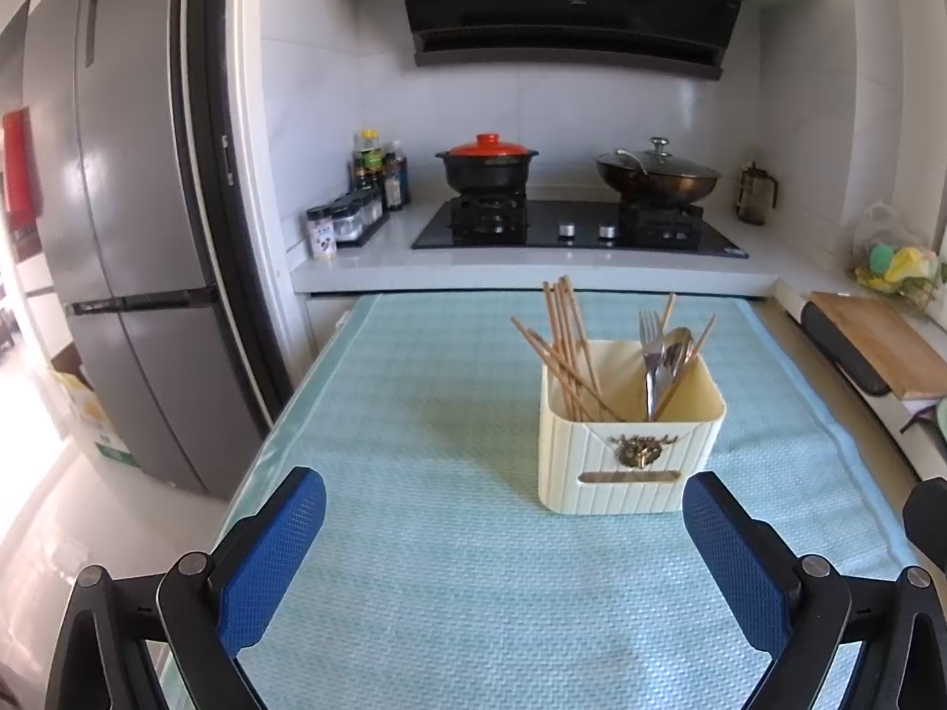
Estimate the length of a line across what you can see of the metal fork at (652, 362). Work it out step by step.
Actual size ≈ 10.2 cm
Edges: (649, 311), (655, 411)
Apparent size = √((655 − 649)² + (411 − 311)²) = 100 px
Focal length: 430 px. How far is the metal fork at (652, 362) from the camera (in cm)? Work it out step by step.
Depth = focal length × actual size ÷ apparent size = 430 × 10.2 ÷ 100 = 43.9 cm
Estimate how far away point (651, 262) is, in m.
0.80
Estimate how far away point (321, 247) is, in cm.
83.6
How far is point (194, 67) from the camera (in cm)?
49.4
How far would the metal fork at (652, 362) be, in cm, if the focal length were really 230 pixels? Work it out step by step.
Depth = focal length × actual size ÷ apparent size = 230 × 10.2 ÷ 100 = 23.5 cm
